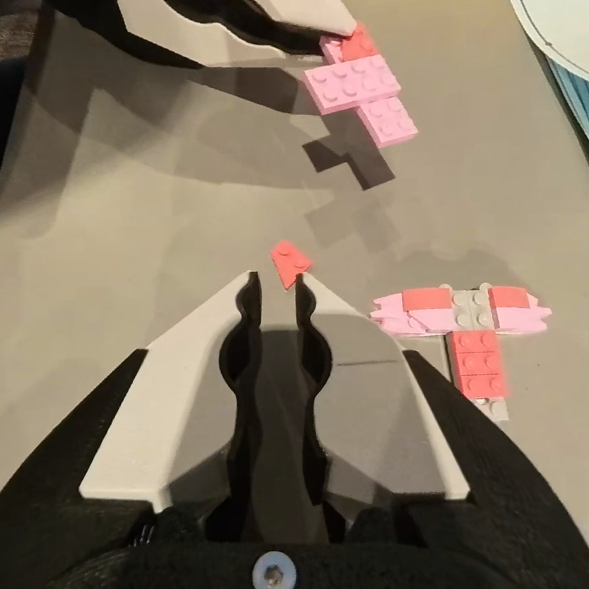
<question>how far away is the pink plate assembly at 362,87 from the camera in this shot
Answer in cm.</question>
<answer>13.6</answer>
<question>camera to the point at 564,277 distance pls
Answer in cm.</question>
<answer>16.5</answer>
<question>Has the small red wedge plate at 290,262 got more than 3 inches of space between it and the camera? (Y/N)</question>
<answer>Y</answer>
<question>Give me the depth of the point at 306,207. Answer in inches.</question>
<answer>6.6</answer>
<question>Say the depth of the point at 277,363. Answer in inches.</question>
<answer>5.7</answer>
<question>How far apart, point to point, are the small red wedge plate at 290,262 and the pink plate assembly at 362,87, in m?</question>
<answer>0.067</answer>
